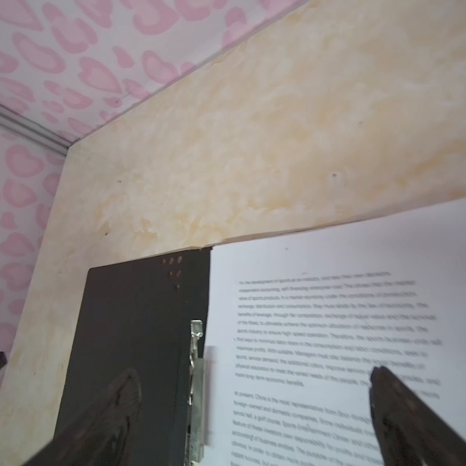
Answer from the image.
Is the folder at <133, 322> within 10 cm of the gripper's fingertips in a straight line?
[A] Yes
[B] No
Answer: B
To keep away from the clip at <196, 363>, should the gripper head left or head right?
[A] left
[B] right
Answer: B
